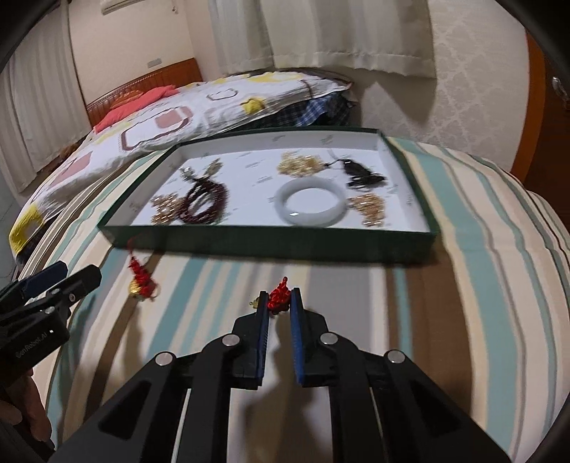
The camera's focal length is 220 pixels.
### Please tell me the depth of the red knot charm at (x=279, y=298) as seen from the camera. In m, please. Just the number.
0.110

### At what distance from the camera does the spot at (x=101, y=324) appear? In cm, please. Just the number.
14.4

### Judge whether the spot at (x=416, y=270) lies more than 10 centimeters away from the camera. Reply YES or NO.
YES

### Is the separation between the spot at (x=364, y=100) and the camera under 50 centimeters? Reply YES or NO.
NO

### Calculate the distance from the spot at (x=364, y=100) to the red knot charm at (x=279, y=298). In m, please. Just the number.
0.972

